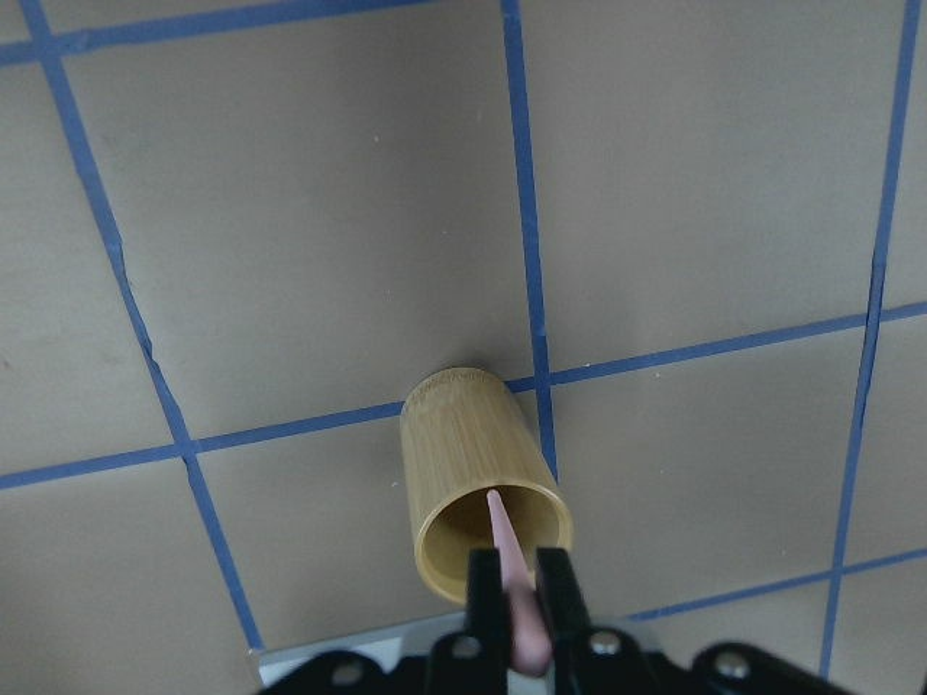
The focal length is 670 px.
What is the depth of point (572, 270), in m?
0.42
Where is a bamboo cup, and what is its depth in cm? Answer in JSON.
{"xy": [468, 442], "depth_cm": 35.9}
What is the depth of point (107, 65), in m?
0.34
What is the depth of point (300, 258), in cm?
39.6
